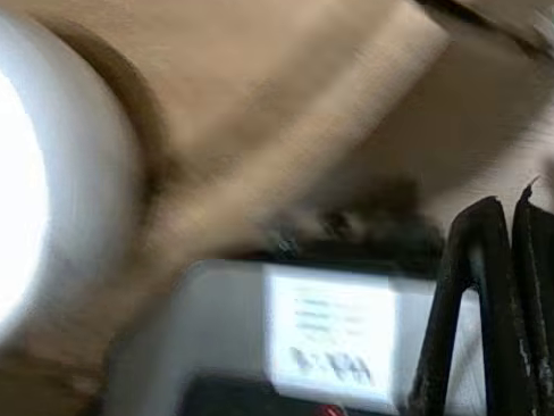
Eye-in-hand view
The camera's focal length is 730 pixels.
Q: How far away from the viewer does pixel 401,147 sit?
A: 787 mm
Q: What is the distance between the camera and pixel 127,75?
A: 206 mm
Q: Is pixel 439,97 nearer to the camera than pixel 0,135, or the other way round?
A: Pixel 0,135
Q: what is distance of pixel 266,119 to the camera
A: 187 mm
Q: Estimate the camera's range to pixel 49,232.
A: 167 mm
